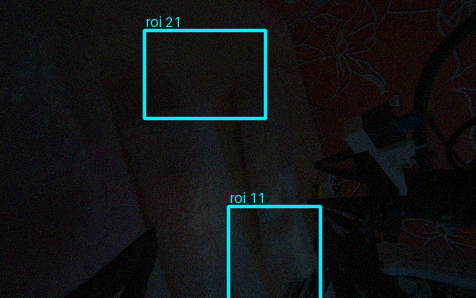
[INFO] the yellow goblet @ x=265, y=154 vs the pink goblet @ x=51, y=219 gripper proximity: pink goblet
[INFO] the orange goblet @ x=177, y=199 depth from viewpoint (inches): 6
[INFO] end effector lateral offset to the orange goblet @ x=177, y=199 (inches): 2 left
